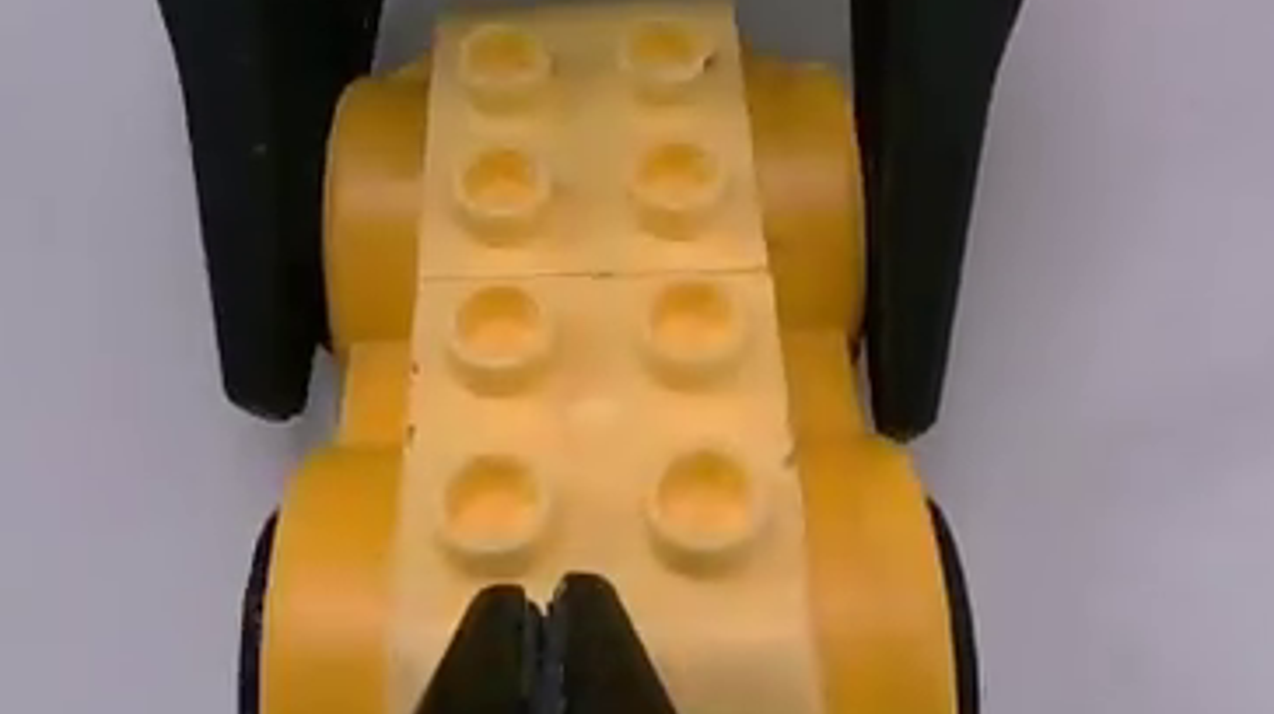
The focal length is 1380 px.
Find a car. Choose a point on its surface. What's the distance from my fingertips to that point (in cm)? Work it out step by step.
Where the fingertips would meet: at (549, 659), depth ≈ 9.5 cm
Car: at (593, 351), depth ≈ 11.6 cm
Ahead = object depth - fingertip depth = 11.6 - 9.5 = 2.1 cm
Right of the fingertips ≈ 0.4 cm
Down from the fingertips ≈ -1.8 cm
Total distance = √(ahead² + right² + down²) = √(2.1² + 0.4² + (-1.8)²) = 2.8 cm
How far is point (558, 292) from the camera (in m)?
0.121
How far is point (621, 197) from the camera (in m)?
0.127
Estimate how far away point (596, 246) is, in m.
0.124
